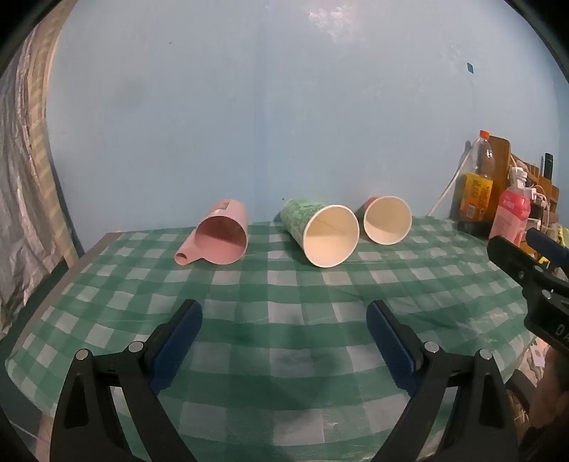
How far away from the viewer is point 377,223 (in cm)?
41.5

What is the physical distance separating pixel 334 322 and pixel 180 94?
428 mm

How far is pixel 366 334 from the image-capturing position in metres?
0.188

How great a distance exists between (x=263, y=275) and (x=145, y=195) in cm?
30.4

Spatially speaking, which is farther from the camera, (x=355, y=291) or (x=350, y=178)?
(x=350, y=178)

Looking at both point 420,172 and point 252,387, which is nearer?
point 252,387

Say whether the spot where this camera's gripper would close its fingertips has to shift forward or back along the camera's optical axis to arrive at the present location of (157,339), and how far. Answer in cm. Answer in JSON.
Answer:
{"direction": "back", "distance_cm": 6.4}

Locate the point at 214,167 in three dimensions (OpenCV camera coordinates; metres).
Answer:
(-0.125, -0.132, 0.370)

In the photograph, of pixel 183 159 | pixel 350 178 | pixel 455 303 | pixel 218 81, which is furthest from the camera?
pixel 350 178

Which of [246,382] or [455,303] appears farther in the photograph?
[455,303]

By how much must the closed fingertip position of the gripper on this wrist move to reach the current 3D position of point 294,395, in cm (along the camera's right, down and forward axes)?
(0.9, 8.3, 0.4)

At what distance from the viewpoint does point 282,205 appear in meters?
0.421

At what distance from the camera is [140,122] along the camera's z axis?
306 millimetres

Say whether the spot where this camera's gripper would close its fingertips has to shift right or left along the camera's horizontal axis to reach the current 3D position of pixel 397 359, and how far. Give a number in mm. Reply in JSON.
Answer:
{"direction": "right", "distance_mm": 44}

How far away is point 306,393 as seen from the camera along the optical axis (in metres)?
0.136

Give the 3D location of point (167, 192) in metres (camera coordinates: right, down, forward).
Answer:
(-0.225, -0.092, 0.377)

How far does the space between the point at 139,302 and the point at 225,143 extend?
0.293m

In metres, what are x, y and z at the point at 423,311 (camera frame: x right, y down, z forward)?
(0.163, 0.083, 0.207)

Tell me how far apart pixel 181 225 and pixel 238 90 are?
0.930ft

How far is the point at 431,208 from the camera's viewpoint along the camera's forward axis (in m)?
0.465

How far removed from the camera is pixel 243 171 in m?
0.382

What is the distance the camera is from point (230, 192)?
0.396 m

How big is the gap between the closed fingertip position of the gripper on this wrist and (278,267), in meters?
0.159

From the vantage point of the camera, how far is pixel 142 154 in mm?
335

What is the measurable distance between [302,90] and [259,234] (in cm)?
27.4

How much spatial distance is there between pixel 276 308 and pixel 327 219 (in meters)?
0.159

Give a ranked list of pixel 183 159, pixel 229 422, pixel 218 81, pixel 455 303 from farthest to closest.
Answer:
pixel 183 159 > pixel 218 81 > pixel 455 303 > pixel 229 422
